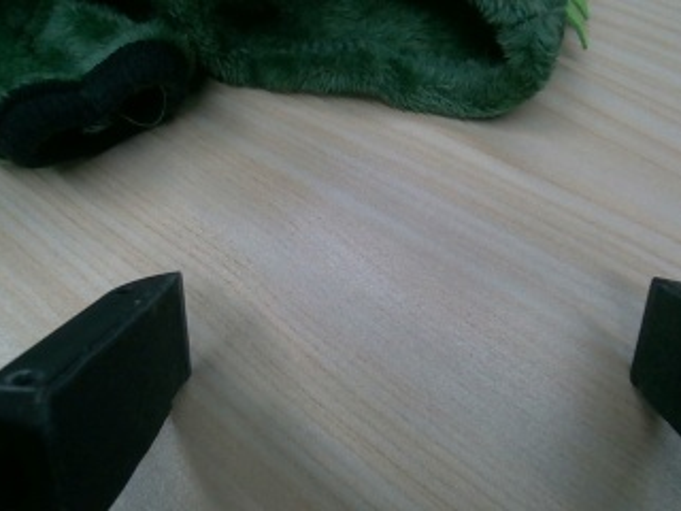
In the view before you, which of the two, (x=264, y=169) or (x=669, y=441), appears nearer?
(x=669, y=441)

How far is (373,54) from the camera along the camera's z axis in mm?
127

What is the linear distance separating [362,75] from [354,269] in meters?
0.057

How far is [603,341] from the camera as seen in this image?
0.098m

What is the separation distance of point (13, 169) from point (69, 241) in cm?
3.0

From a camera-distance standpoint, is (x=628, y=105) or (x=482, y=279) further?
(x=628, y=105)

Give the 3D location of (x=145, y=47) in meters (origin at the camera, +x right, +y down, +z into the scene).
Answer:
(-0.047, -0.051, 0.115)

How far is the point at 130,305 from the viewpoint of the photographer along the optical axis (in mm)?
68

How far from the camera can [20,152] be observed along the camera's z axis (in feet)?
0.361

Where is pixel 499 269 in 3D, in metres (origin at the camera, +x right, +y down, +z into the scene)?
(0.037, 0.003, 0.107)

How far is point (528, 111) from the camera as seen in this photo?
128 mm

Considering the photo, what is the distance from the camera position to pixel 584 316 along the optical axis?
10.1cm

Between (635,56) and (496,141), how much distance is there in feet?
0.191

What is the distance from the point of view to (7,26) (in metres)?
0.127

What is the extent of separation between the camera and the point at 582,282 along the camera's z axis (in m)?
0.104

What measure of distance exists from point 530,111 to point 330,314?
0.081m

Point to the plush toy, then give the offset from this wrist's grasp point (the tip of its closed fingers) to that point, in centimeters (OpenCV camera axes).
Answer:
[339, 41], offset (-1.5, -6.6, 1.7)

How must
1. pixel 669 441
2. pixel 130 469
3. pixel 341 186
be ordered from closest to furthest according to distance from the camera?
pixel 130 469, pixel 669 441, pixel 341 186
